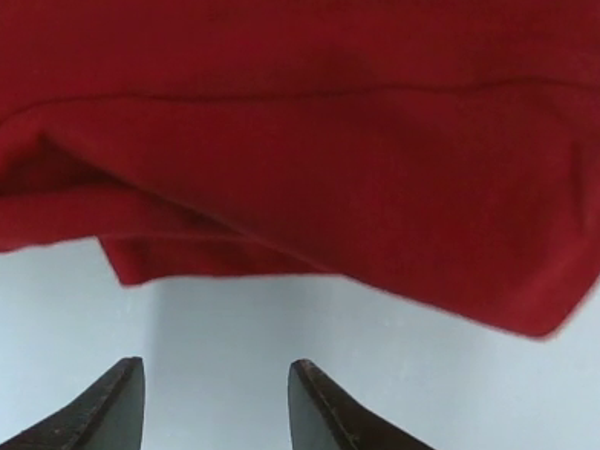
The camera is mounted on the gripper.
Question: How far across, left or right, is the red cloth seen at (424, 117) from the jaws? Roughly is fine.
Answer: right: 0.06 meters

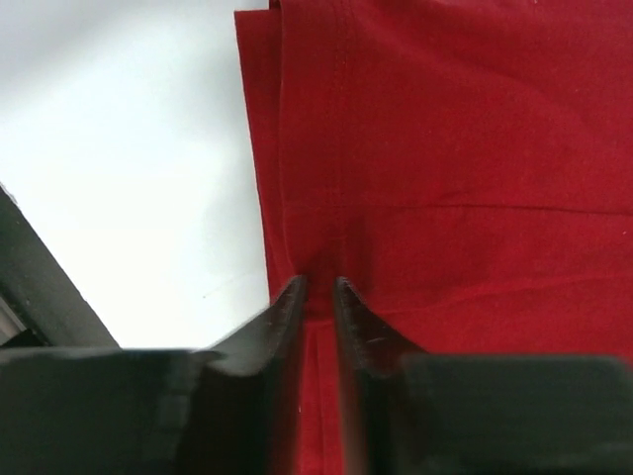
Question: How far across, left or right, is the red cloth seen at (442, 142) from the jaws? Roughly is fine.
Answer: right: 0.05 meters

